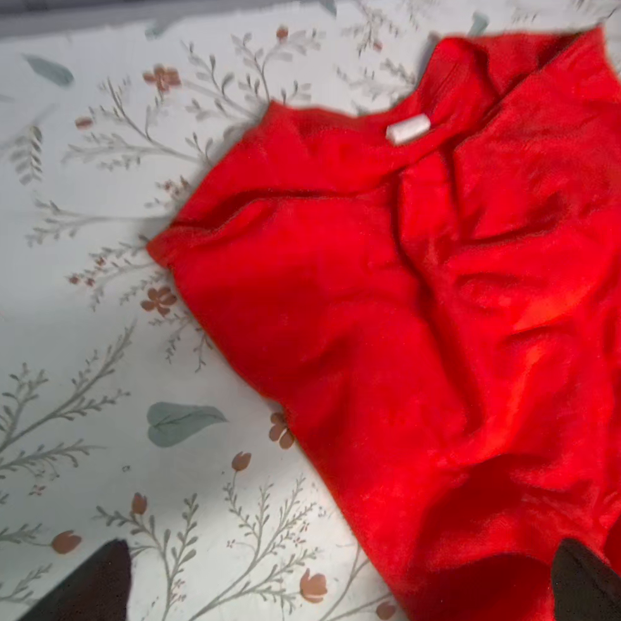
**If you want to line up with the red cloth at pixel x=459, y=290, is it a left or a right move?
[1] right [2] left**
[1]

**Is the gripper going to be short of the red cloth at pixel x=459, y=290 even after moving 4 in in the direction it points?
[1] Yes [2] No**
[1]

